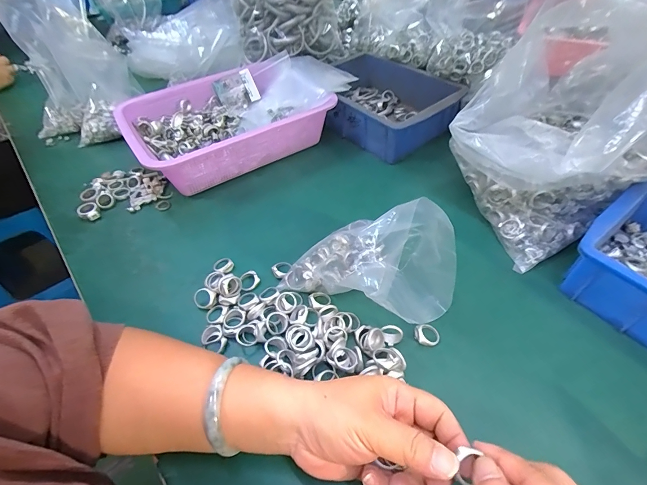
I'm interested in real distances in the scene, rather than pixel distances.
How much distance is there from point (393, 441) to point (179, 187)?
411mm

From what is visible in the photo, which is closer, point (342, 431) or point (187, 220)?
point (342, 431)

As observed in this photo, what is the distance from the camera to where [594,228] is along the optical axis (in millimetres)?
327

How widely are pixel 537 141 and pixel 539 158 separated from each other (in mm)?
26

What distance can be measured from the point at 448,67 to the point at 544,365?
0.457 meters

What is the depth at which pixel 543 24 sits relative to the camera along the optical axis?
14.23 inches

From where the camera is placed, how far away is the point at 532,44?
1.226ft

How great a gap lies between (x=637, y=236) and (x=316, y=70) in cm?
52.1

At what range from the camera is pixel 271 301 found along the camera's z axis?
14.17 inches

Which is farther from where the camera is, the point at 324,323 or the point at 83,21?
the point at 83,21

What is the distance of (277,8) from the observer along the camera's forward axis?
61.6 centimetres

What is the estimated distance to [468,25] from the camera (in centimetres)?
59.4

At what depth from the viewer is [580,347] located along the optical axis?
326 millimetres

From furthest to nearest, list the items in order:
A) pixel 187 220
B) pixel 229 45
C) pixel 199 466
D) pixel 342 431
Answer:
pixel 229 45
pixel 187 220
pixel 199 466
pixel 342 431

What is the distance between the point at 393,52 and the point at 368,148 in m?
0.208

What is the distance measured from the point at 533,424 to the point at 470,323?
0.096m

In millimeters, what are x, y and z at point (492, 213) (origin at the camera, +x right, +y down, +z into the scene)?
(214, -37, 422)

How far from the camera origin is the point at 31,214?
34.26 inches

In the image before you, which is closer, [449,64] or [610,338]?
[610,338]

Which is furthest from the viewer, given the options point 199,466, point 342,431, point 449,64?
point 449,64

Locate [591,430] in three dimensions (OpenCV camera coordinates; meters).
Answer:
(0.224, 0.157, 0.279)

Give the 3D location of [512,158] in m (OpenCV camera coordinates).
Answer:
(0.193, -0.085, 0.340)

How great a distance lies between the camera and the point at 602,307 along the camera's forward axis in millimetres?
331
